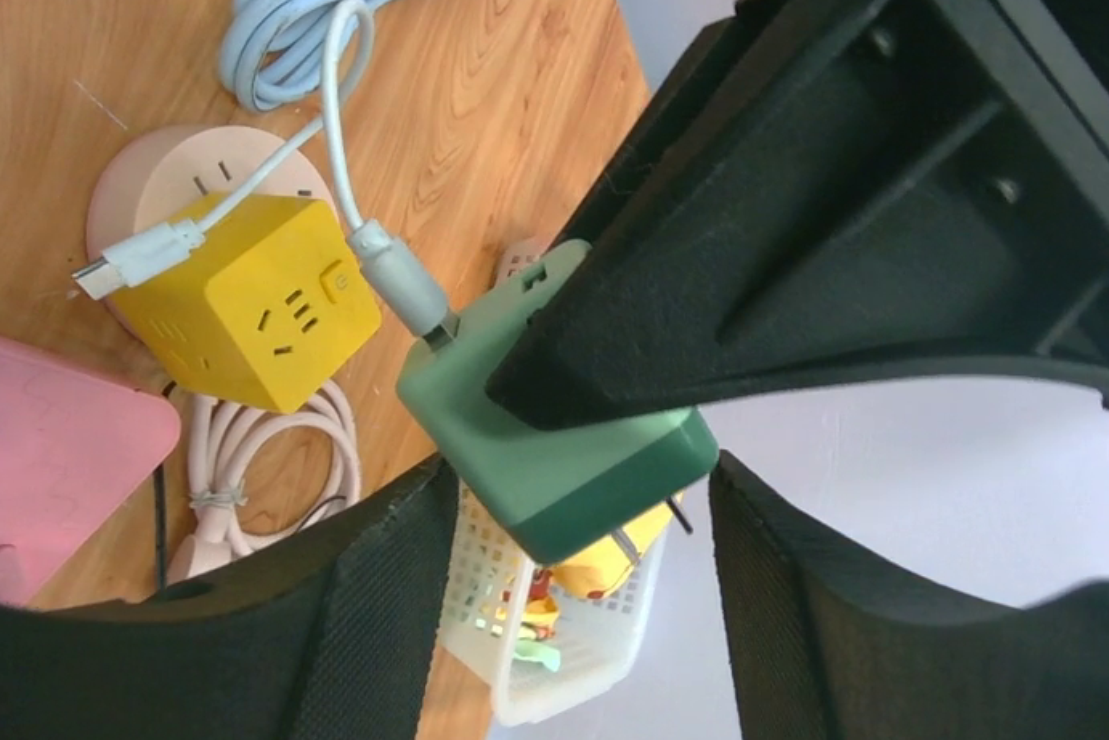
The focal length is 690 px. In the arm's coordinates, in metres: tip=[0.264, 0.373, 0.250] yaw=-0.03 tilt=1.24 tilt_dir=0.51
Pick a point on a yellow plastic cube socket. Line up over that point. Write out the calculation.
Yellow plastic cube socket: at (254, 320)
Going straight down, the gripper lands at: (43, 358)
Offset right in the picture ≈ 0.040 m
Offset up in the picture ≈ 0.006 m
Picture right, in the arm's axes = (cos(yaw), sin(yaw)) = (cos(-0.03), sin(-0.03)) = (1.000, -0.030)
Picture up, in the arm's axes = (-sin(yaw), cos(yaw)) = (0.030, 1.000)
Move = offset right × picture right + offset up × picture up = 0.040 × (1.000, -0.030) + 0.006 × (0.030, 1.000) = (0.040, 0.005) m
Target = tip + move = (0.264, 0.373) + (0.040, 0.005) = (0.304, 0.378) m
Length of the move = √(0.040² + 0.005²) = 0.040 m
Lined up before the move (within 0.02 m)? 0.040 ≥ 0.02, so no
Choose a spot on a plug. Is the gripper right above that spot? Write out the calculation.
Plug: at (562, 482)
Going straight down, the gripper lands at: (43, 358)
Offset right in the picture ≈ -0.027 m (as if seen from straight overhead; perspective puts the point's pixel right of the landing spot)
Offset up in the picture ≈ 0.011 m (as if seen from straight overhead; perspective puts the point's pixel below the landing spot)
Picture right, in the arm's axes = (cos(yaw), sin(yaw)) = (cos(-0.03), sin(-0.03)) = (1.000, -0.030)
Picture up, in the arm's axes = (-sin(yaw), cos(yaw)) = (0.030, 1.000)
Move = offset right × picture right + offset up × picture up = -0.027 × (1.000, -0.030) + 0.011 × (0.030, 1.000) = (-0.027, 0.012) m
Target = tip + move = (0.264, 0.373) + (-0.027, 0.012) = (0.237, 0.385) m
Length of the move = √((-0.027)² + 0.012²) = 0.030 m
Lined up (within 0.02 m)? 0.030 ≥ 0.02, so no
